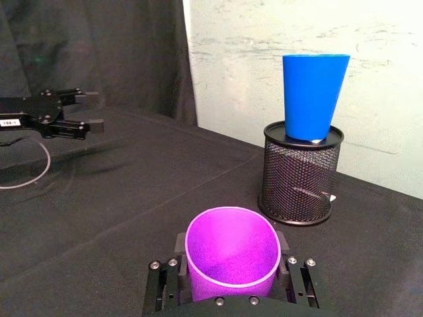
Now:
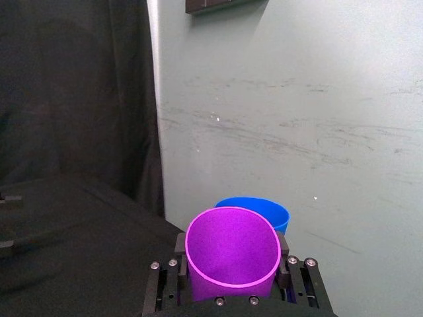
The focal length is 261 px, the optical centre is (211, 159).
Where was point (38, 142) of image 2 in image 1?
[83, 76]
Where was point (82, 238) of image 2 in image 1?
[142, 143]
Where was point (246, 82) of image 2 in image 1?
out of view
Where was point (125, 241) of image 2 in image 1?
[180, 143]
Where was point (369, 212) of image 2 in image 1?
[407, 111]
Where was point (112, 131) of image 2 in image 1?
[148, 64]
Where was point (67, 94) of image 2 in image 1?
[104, 26]
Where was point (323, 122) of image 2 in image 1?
[364, 25]
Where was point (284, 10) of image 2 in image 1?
out of view
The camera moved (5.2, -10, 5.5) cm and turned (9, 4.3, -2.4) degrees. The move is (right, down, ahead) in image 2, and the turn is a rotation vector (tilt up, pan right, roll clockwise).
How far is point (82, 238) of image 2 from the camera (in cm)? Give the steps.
Match in image 1: (142, 143)
Lens distortion: small
With the camera's turn undone = (142, 143) rotated by (-9, -4.3, 2.4) degrees = (120, 181)
Disparity in y = 181 - 238 = -57 px
Pixels from centre = 181 - 159 = 22 px
Depth = (focal length × move down - pixels from centre × move ahead) / disparity = (261 × (-10) - 22 × 5.5) / (-57) = (-2610 - 121) / (-57) = -2731 / (-57) = 47.9 cm
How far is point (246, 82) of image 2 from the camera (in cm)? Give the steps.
Match in image 1: out of view, so can't triangulate
Depth by eye ≈ 67.4 cm
